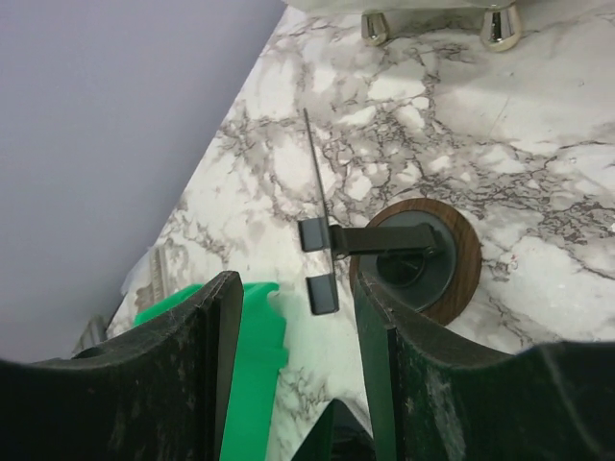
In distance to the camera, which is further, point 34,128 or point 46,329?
point 46,329

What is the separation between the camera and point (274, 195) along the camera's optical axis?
386 mm

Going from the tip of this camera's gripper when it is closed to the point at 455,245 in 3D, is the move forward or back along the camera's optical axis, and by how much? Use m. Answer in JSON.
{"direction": "forward", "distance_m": 0.083}

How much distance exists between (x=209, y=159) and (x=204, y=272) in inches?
6.56

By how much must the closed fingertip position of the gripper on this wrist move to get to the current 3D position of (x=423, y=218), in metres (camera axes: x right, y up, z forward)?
(0.082, 0.029, 0.104)

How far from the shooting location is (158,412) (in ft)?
0.228

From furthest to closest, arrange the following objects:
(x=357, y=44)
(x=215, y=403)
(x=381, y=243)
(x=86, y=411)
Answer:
(x=357, y=44) > (x=381, y=243) > (x=215, y=403) > (x=86, y=411)

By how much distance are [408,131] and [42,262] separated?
0.522m

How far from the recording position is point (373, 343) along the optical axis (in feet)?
0.331

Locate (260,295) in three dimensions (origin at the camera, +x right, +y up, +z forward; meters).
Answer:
(-0.039, -0.048, 0.293)

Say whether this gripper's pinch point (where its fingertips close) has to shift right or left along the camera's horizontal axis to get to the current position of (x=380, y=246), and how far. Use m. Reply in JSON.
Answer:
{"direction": "right", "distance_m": 0.045}

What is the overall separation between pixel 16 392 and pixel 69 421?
0.038 ft

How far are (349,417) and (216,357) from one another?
0.537 ft

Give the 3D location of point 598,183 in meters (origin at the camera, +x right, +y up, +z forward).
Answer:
(0.152, 0.026, 0.197)

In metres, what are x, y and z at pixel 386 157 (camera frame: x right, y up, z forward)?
(0.061, 0.060, 0.301)

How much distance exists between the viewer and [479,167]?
24.5cm

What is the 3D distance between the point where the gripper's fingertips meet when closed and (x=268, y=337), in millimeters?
160

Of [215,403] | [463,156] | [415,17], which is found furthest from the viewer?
[415,17]

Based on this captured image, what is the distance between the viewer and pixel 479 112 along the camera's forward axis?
258mm

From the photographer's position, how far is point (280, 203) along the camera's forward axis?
374 mm

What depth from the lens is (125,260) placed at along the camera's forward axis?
1.930ft

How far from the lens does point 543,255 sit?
8.00 inches

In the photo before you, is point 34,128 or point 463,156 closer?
point 463,156

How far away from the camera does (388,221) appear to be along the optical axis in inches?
10.80

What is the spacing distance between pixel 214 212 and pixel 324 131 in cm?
17.4

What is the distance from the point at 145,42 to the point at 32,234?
11.72 inches

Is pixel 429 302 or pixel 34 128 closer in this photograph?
pixel 429 302
